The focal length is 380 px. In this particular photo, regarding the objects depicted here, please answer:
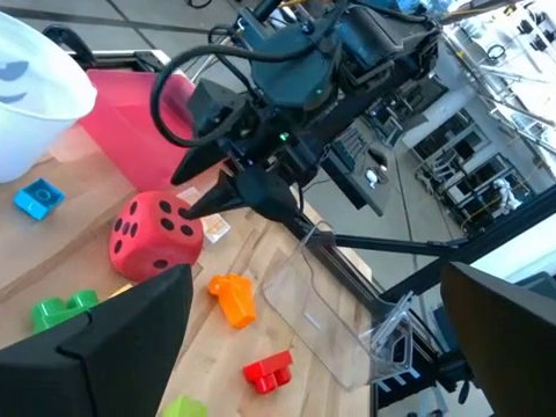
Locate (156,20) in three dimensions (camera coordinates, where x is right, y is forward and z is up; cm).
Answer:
(-110.2, 344.0, 171.6)

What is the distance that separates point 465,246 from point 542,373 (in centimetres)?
73.4

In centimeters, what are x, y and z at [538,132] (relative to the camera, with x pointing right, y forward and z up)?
(329.9, 465.5, 96.2)

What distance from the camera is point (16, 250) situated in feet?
1.197

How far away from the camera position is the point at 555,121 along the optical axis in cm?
457.4

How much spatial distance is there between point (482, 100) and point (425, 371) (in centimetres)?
493.5

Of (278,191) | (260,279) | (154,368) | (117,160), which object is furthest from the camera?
(260,279)

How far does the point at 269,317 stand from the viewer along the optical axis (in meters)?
0.571

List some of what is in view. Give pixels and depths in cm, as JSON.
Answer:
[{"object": "die", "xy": [153, 229], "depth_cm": 39.9}]

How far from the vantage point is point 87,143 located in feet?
1.722

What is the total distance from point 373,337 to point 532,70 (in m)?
5.231

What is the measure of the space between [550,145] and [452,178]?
1.220 metres

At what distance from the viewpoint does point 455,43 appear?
190.98 inches

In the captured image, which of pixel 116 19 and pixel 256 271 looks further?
pixel 116 19

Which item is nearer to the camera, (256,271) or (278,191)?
(278,191)

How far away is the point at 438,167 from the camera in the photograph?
504.4 cm

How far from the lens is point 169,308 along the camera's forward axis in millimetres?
90

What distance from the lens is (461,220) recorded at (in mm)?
5014
